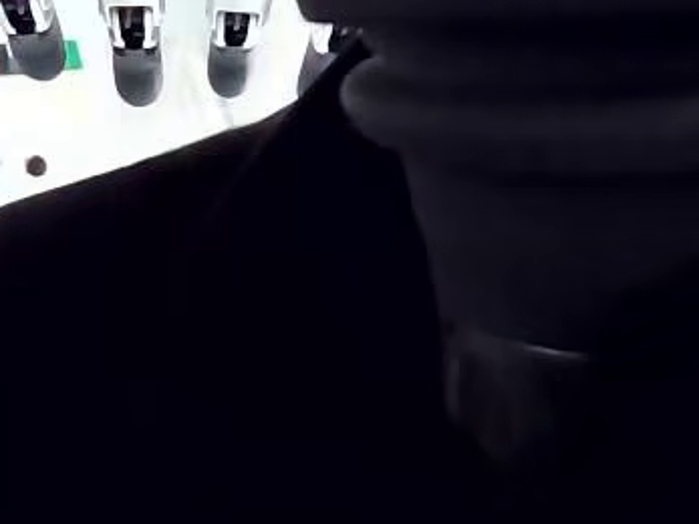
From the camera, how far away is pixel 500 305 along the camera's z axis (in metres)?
0.074

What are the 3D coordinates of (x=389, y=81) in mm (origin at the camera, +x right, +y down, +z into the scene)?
(4, -17, 59)

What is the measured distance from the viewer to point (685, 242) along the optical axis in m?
0.065

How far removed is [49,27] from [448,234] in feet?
0.384

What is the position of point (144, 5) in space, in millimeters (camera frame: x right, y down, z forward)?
(-47, -59, 132)

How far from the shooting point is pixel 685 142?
0.182ft

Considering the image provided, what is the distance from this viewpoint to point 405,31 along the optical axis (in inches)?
2.14

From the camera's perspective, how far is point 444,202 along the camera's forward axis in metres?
0.066

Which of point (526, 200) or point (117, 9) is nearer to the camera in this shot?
point (526, 200)

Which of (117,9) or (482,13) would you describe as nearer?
(482,13)

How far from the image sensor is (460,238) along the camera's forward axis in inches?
2.71

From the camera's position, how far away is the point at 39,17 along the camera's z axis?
0.382 ft

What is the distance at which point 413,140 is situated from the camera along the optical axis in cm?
6.1

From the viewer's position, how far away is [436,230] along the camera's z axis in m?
0.070

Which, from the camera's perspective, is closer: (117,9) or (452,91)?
(452,91)

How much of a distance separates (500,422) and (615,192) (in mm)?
31

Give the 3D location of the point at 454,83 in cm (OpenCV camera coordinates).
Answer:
(0.9, -1.6, 5.6)
